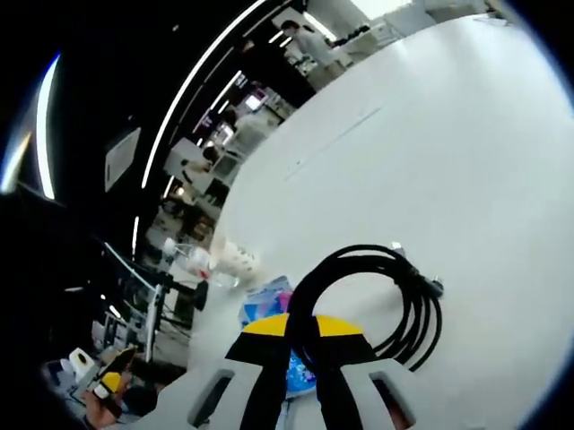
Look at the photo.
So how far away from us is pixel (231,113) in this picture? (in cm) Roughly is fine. 203 cm.
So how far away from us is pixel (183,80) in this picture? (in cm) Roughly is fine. 244 cm.
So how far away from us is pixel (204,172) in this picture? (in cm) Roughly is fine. 283 cm.
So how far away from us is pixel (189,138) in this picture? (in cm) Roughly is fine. 419 cm.
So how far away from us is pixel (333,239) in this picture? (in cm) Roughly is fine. 25 cm.
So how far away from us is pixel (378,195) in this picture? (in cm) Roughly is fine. 22 cm.
